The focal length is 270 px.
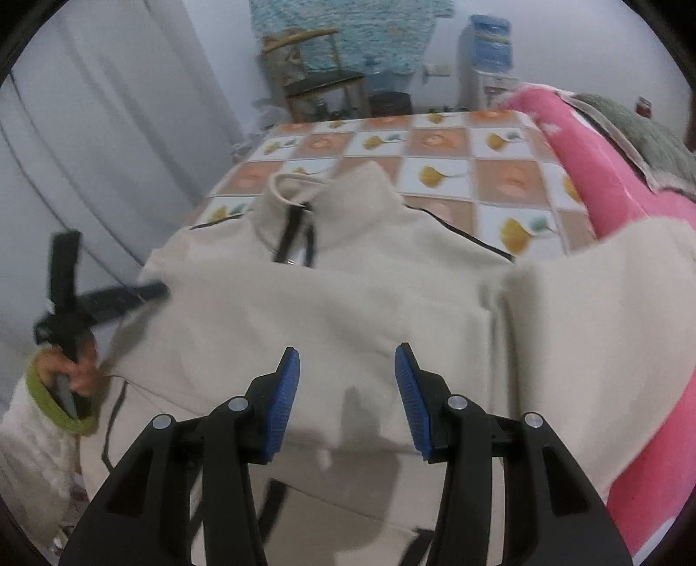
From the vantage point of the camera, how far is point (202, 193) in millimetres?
1359

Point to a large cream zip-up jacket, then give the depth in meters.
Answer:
(392, 296), 0.204 meters

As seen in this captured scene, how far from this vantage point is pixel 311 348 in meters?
0.21

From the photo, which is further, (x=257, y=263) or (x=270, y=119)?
(x=270, y=119)

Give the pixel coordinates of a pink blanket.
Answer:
(578, 175)

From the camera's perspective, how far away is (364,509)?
13.4 cm

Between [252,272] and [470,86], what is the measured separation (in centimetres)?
187.7

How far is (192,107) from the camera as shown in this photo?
1078mm

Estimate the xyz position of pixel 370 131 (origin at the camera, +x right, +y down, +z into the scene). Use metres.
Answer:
(0.046, -0.281, 0.422)

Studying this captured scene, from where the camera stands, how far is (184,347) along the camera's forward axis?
9.25 inches

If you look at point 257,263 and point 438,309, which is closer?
point 438,309

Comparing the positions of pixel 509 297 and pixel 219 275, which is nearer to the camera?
pixel 509 297

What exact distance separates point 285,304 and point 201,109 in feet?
5.24

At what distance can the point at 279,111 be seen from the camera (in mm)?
1482

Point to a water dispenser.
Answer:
(489, 56)

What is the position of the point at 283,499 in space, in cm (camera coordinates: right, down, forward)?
(-4.5, 15.4, 14.7)

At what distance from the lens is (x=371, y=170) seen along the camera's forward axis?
9.51 inches

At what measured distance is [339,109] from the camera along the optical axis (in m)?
1.64

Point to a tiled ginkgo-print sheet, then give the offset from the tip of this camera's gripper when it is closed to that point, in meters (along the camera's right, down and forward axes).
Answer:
(439, 143), offset (0.144, -0.259, 0.223)

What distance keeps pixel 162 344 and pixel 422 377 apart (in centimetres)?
27.7

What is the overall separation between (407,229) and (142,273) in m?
0.37

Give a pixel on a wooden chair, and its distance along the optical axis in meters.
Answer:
(321,78), 1.160 meters
